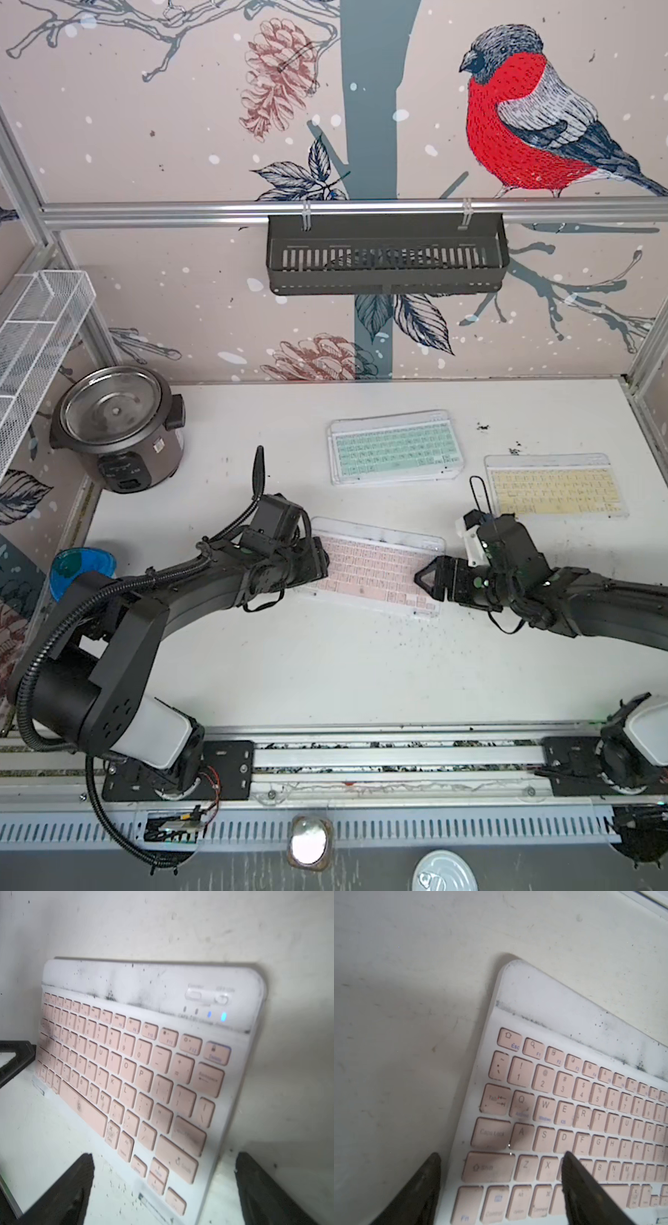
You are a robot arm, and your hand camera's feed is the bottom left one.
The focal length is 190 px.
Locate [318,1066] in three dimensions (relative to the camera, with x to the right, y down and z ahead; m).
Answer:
(0.064, 0.003, 0.080)

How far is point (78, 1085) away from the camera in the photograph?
0.608 feet

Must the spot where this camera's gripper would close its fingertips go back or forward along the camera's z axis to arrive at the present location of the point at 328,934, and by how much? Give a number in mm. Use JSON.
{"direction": "back", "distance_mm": 19}

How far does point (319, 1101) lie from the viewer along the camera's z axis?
81 millimetres

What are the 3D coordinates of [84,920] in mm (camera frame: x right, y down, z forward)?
(-81, -126, 181)

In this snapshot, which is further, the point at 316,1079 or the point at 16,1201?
the point at 16,1201

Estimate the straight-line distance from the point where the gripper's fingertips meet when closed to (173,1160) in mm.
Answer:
31

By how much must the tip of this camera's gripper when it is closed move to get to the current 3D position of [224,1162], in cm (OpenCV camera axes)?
(3.3, 0.4, 0.9)

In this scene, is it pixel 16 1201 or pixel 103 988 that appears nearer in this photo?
pixel 103 988

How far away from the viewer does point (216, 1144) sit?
10.7cm

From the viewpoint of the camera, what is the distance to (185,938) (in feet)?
0.38

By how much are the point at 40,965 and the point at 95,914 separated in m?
0.12

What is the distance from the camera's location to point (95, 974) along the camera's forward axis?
0.17 metres

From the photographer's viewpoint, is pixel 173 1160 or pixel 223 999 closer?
pixel 223 999

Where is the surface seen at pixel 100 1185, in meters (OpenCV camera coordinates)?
(-0.061, 0.108, 0.172)

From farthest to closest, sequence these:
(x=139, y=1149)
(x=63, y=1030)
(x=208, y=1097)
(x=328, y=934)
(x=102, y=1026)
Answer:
(x=63, y=1030), (x=102, y=1026), (x=139, y=1149), (x=208, y=1097), (x=328, y=934)

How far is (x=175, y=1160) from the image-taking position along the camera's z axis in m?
0.12

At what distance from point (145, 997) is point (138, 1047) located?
0.111 feet

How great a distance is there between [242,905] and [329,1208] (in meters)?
0.13

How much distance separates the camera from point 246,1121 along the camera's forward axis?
0.321 feet

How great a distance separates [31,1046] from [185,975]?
168 millimetres

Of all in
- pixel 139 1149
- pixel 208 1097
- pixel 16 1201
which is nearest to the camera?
pixel 208 1097

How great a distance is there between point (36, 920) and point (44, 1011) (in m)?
0.12

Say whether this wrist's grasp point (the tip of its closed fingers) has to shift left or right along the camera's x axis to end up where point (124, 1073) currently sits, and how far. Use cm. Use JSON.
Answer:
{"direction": "left", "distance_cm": 3.2}

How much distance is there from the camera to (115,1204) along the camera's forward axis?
160mm

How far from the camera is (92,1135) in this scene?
0.17 meters
